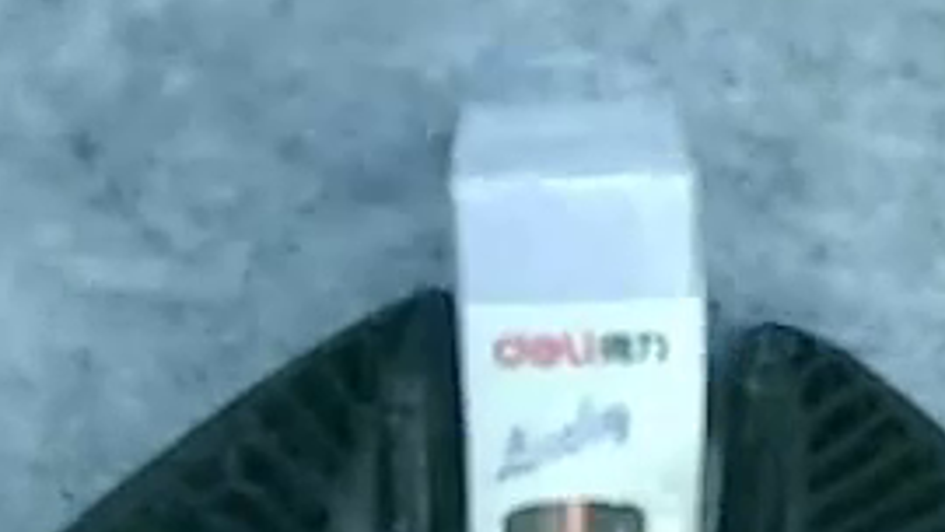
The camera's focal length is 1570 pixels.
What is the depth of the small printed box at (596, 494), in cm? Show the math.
Real span: about 1.5 cm
Edge pixels: (470, 500), (700, 490)
Span in the image = sqrt((700 - 470)^2 + (500 - 490)^2) = 230 px
Depth = focal length * real span / span in the image = 1570 * 1.5 / 230 = 10.2 cm
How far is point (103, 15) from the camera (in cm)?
10.8
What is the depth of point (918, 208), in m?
0.110
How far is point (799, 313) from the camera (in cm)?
11.3
